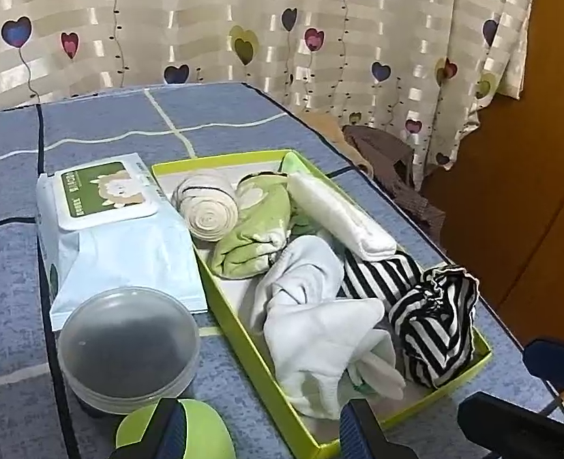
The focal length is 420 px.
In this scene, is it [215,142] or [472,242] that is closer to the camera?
[215,142]

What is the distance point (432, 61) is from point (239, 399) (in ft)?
2.93

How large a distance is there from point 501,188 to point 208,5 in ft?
2.62

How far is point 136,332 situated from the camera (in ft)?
0.64

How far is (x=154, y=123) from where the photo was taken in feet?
1.70

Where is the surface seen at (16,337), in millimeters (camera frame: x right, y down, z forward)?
(-176, 65, 231)

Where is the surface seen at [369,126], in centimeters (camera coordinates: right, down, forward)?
(21.9, -26.2, 101.9)

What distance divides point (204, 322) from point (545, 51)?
99.1cm

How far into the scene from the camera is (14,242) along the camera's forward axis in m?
0.30

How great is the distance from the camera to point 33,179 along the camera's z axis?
0.38 metres

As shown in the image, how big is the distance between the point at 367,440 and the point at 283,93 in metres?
0.79

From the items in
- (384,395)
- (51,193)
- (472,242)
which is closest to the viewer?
(384,395)

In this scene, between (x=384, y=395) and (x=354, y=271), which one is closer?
(x=384, y=395)

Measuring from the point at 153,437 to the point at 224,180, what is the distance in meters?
0.24

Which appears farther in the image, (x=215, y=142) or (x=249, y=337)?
(x=215, y=142)

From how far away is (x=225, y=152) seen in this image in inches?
18.59

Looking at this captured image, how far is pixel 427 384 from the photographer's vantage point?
25.6 centimetres

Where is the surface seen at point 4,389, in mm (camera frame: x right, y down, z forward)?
(-169, 90, 200)

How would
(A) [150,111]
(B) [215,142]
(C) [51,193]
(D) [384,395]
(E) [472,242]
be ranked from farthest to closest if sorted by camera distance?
(E) [472,242] → (A) [150,111] → (B) [215,142] → (C) [51,193] → (D) [384,395]

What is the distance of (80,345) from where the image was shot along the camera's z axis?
0.586ft

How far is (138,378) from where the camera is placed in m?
0.17

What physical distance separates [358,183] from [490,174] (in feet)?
2.36

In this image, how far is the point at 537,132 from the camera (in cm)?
86.2
